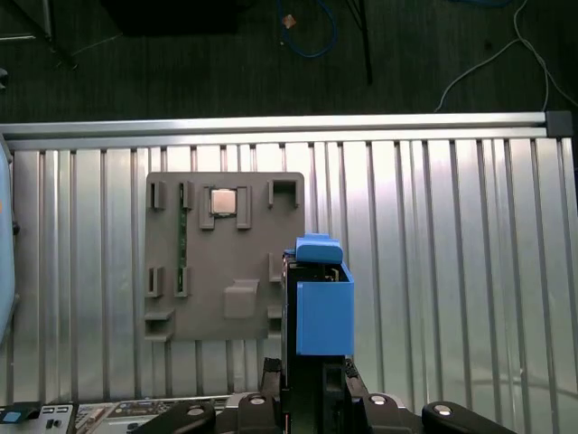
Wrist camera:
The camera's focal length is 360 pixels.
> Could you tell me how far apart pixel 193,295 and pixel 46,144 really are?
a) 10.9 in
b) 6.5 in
a
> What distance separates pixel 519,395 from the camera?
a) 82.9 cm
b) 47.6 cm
b
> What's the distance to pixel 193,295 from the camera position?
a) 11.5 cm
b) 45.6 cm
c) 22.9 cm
b
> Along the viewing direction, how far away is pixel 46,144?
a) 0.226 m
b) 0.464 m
b
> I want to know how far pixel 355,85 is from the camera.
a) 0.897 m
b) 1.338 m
b
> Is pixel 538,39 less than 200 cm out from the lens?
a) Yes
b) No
a
